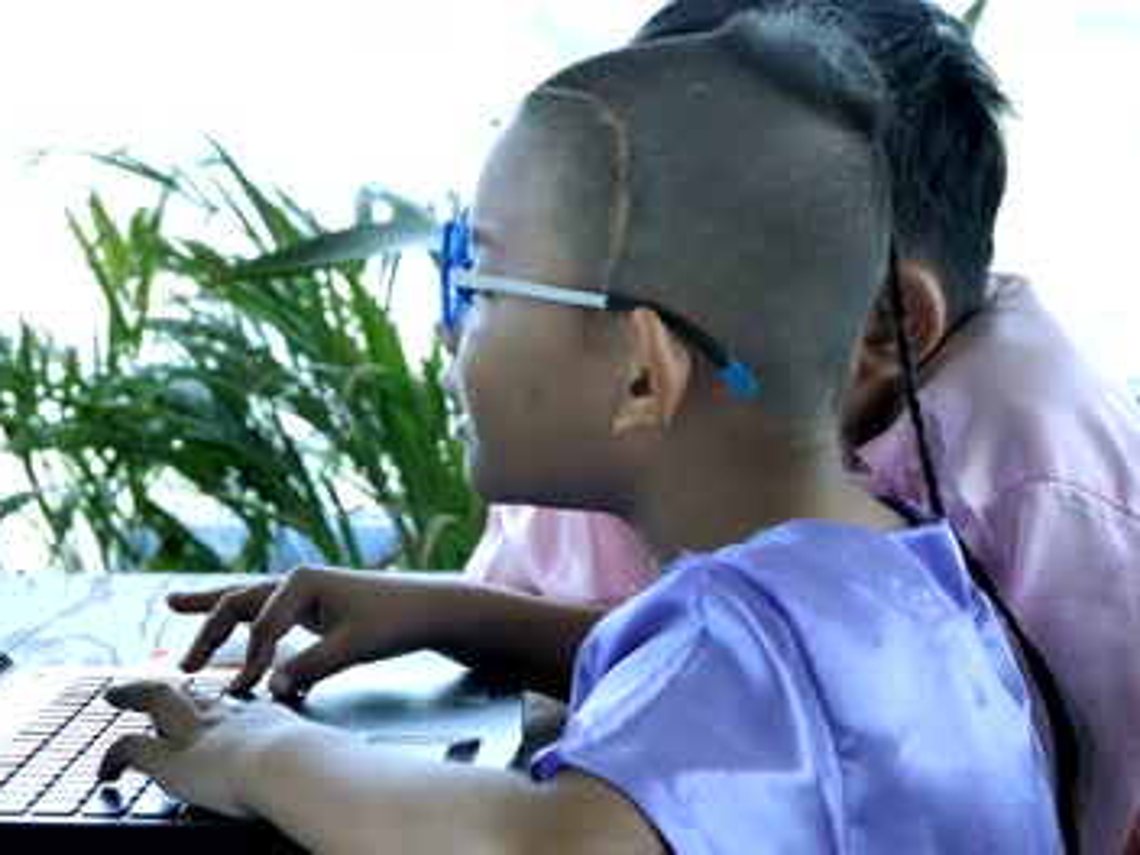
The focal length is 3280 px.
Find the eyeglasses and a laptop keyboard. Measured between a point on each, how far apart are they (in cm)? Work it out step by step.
Eyeglasses: pixel (561, 296), depth ≈ 135.3 cm
Laptop keyboard: pixel (66, 762), depth ≈ 141.5 cm
Difference in the image plane ≈ 28.9 cm
Depth difference = 141.5 - 135.3 = 6.2 cm
Straight-line distance = √(difference in the image plane² + depth difference²) = √(28.9² + 6.2²) = 29.6 cm
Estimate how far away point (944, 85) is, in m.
1.521
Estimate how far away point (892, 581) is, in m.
1.271
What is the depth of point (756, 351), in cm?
135.4
